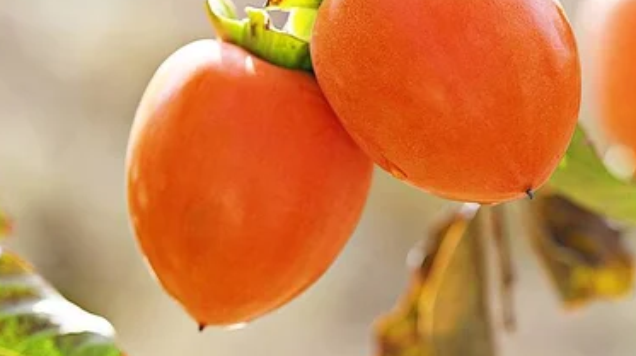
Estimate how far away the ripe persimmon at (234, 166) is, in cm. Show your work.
Opposite edges: (226, 42), (226, 326)
Actual span ≈ 6.4 cm
Span in the image = 326 - 42 = 284 px
Focal length ≈ 2890 px
Depth = focal length × actual span / span in the image = 2890 × 6.4 / 284 = 65.1 cm
